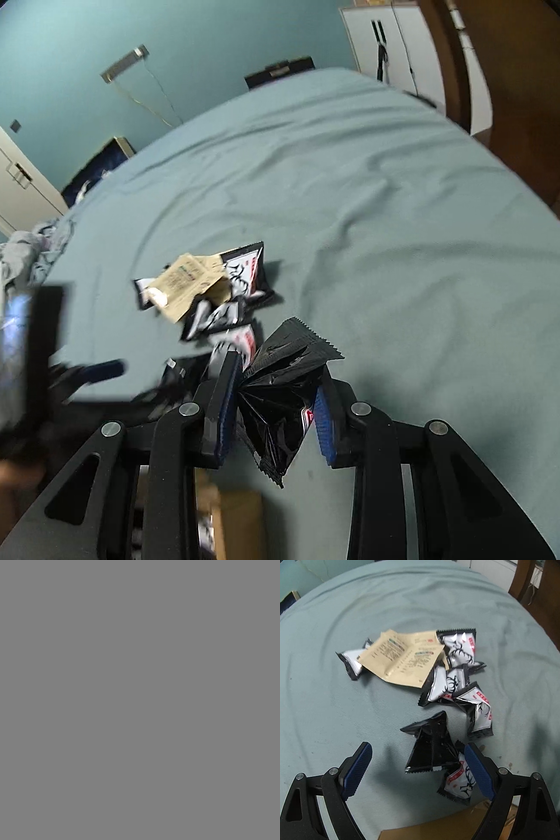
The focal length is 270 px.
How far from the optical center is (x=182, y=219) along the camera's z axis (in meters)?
0.406

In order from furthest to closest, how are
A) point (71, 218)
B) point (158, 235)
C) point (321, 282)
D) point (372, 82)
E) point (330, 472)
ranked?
point (71, 218), point (372, 82), point (158, 235), point (321, 282), point (330, 472)

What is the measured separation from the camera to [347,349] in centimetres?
20.9

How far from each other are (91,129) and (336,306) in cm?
196.6

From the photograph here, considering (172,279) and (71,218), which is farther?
(71,218)

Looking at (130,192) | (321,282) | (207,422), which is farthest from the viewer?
(130,192)

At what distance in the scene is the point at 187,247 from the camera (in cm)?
35.7

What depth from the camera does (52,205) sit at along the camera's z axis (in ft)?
5.110

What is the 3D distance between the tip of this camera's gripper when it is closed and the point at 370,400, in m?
0.101

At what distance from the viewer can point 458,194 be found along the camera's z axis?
249 millimetres

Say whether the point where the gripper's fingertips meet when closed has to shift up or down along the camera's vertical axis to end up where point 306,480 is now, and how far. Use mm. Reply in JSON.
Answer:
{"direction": "down", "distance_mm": 108}

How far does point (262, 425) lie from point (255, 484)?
0.124 meters

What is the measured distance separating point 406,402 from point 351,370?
0.172 ft

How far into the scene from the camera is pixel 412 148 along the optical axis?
312mm

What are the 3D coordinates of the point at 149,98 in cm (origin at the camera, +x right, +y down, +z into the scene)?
(-80.0, -114.4, 123.7)

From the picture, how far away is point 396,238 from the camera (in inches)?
9.76

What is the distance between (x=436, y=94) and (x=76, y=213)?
150.1cm

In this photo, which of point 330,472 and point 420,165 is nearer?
point 330,472

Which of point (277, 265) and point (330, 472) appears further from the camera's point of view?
point (277, 265)

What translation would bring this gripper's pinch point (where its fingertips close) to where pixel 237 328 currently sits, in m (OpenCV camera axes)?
(-0.036, 0.002, 0.111)

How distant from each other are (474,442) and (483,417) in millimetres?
21

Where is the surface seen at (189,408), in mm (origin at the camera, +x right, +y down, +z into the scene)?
(-29, 41, 75)

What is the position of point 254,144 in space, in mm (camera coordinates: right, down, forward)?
(-47, -254, 457)

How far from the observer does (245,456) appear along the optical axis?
0.185 meters

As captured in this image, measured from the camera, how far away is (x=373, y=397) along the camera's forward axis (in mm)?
180

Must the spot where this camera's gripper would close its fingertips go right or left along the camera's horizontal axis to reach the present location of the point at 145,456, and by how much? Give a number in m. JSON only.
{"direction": "left", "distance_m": 0.037}

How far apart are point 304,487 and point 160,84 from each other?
1855mm
